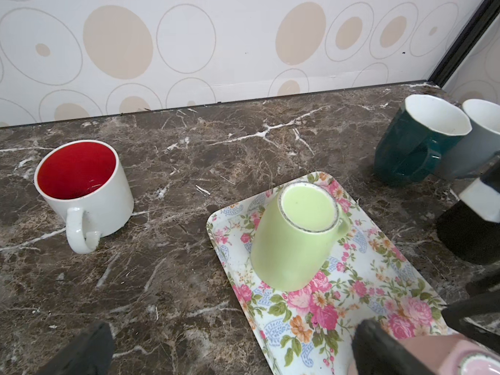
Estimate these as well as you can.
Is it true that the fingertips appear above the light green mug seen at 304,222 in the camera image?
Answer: no
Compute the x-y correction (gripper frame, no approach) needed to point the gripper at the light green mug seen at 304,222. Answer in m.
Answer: right by 0.07 and down by 0.03
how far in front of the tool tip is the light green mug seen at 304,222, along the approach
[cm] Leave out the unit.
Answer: 13
